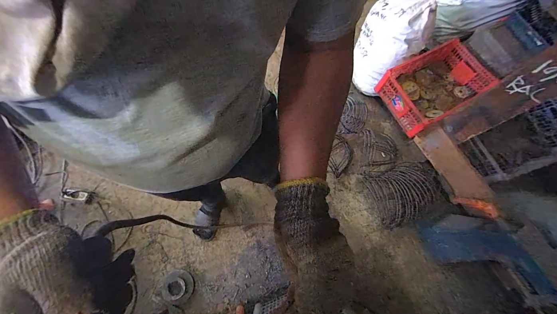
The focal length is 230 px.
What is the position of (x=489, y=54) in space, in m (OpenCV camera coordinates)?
(1.021, -0.495, 1.133)

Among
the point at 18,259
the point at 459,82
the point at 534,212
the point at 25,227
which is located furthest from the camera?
the point at 459,82

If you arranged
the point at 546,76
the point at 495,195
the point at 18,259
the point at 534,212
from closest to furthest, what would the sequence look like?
the point at 18,259
the point at 546,76
the point at 534,212
the point at 495,195

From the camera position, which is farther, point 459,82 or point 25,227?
point 459,82

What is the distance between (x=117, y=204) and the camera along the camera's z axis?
3.753 feet

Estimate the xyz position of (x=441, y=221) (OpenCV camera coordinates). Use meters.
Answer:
(0.734, 0.288, 1.055)

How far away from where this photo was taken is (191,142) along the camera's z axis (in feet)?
0.791

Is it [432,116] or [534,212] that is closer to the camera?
[534,212]

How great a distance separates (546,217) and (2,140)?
135.7cm

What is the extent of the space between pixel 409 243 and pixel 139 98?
1300 mm

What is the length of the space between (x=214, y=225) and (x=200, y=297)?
1.007ft

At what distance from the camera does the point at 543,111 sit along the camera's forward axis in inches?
42.39

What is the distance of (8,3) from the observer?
12.0 centimetres

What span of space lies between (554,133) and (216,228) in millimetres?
1612

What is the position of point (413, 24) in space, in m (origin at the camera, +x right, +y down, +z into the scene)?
(0.604, -0.588, 1.044)

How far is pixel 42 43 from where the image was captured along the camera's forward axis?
133 mm

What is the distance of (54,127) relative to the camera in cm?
21.8

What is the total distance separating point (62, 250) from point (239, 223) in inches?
38.68

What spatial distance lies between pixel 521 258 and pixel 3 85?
1232mm

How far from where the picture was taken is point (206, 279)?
1.065 metres

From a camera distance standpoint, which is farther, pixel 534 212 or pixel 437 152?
pixel 437 152

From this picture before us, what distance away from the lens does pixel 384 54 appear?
116.0 centimetres

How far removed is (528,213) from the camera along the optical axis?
0.839 metres
